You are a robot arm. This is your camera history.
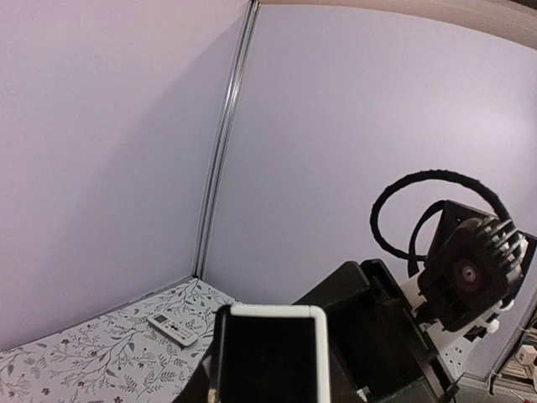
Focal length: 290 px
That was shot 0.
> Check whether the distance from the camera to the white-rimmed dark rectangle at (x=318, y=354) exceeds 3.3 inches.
Nope
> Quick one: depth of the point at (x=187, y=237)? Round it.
Approximately 35 inches.
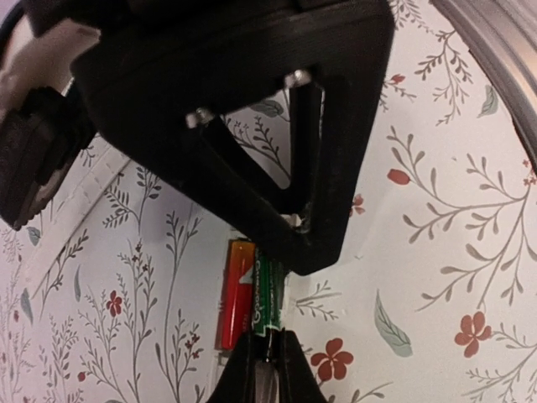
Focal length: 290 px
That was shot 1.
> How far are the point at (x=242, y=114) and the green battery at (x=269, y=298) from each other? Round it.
I'd say 4 inches.
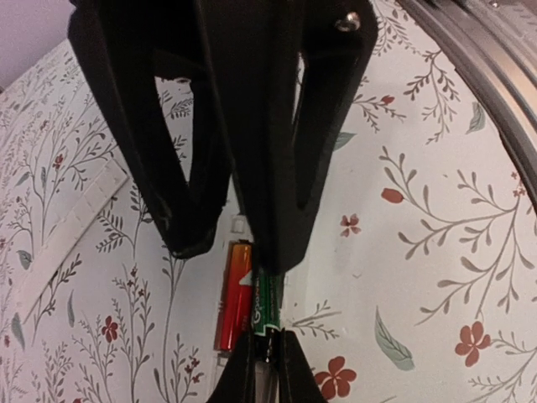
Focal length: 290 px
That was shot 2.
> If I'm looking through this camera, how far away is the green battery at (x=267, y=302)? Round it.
4 inches or so.
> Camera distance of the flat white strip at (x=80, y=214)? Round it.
The camera is 7 inches from the flat white strip at (x=80, y=214).
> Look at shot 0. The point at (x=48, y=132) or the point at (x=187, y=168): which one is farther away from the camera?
The point at (x=187, y=168), it's more distant.
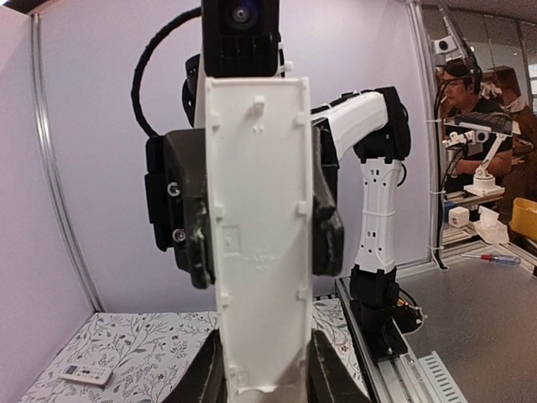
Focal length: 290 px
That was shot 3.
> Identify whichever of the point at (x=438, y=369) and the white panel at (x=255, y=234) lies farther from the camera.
The more distant is the point at (x=438, y=369).
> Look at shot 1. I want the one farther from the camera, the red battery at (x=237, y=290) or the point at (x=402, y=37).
It would be the point at (x=402, y=37).
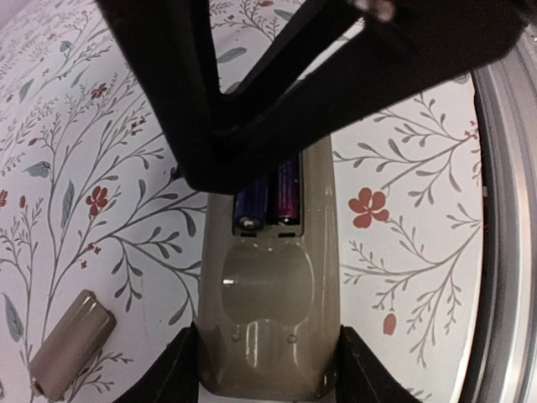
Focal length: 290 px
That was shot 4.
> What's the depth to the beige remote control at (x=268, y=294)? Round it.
It's about 3 inches away.
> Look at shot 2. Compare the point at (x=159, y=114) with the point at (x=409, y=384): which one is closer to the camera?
The point at (x=159, y=114) is in front.
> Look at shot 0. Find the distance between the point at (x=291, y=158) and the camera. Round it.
The point at (x=291, y=158) sits about 31 inches away.
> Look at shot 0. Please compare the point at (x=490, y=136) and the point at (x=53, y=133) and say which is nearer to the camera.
The point at (x=53, y=133).
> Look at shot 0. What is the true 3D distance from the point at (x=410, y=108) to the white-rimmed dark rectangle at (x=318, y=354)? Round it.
My estimate is 29 inches.
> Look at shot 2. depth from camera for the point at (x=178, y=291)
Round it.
I'd say 5 inches.
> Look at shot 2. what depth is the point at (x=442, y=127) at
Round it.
About 5 inches.
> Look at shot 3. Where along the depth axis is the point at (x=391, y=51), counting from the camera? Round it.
Its depth is about 23 inches.
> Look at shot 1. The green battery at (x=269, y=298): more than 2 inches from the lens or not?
Yep
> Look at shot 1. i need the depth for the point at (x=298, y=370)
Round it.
The depth is 3 inches.
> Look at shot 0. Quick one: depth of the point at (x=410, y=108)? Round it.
Maybe 25 inches.
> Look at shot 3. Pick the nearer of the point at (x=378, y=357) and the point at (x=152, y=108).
Going with the point at (x=378, y=357).
